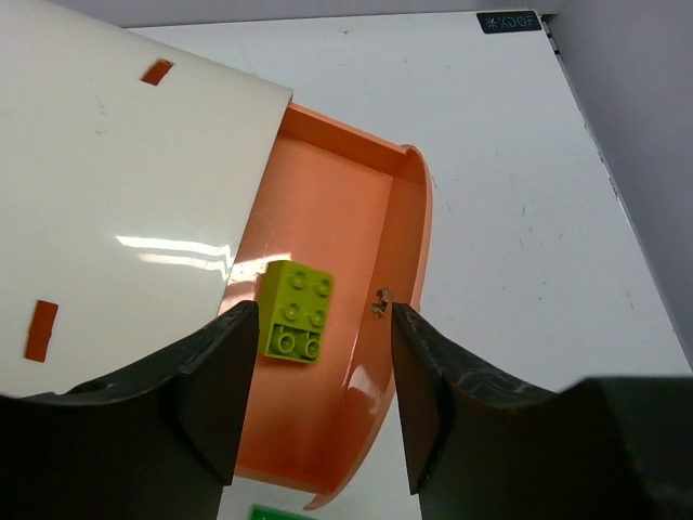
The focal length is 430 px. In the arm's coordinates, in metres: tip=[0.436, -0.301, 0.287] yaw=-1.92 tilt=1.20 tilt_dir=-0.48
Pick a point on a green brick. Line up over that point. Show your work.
Green brick: at (295, 291)
Going straight down, the gripper lands at: (283, 336)
Offset right in the image ≈ 0.004 m
Offset up in the image ≈ 0.023 m
Image right, in the arm's axes = (cos(yaw), sin(yaw)) = (cos(-1.92), sin(-1.92)) = (-0.342, -0.940)
Image up, in the arm's axes = (-sin(yaw), cos(yaw)) = (0.940, -0.342)
Move = offset right × image right + offset up × image up = 0.004 × (-0.342, -0.940) + 0.023 × (0.940, -0.342) = (0.020, -0.012) m
Goal = tip + move = (0.436, -0.301) + (0.020, -0.012) = (0.456, -0.313) m
Length of the move = √(0.020² + (-0.012)²) = 0.023 m
Lined up to begin with (within 0.02 m)? 0.023 ≥ 0.02, so no
